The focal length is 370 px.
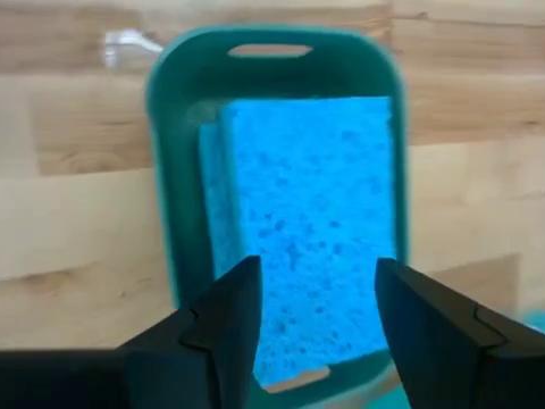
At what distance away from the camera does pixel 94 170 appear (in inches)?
6.92

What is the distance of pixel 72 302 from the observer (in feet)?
0.590

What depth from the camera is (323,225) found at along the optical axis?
0.136 m

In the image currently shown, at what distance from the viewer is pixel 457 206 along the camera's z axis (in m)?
0.248

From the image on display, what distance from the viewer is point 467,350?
6.0 cm

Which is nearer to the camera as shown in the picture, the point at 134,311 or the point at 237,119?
the point at 237,119

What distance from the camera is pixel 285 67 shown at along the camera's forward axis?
18.6cm

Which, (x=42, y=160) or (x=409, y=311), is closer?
(x=409, y=311)

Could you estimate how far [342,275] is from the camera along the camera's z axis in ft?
0.461

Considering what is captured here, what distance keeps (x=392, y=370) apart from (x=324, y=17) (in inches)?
9.05

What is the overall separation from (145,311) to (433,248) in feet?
0.607

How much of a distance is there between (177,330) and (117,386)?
0.028 metres

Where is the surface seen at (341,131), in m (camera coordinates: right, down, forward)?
(0.025, -0.027, 0.134)

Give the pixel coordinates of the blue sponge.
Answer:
[310,216]

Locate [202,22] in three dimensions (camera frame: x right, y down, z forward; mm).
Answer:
(-34, -90, 182)

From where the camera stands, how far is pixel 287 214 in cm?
13.2

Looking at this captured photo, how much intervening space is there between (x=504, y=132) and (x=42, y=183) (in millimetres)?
285

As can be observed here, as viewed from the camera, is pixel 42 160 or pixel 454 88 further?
pixel 454 88
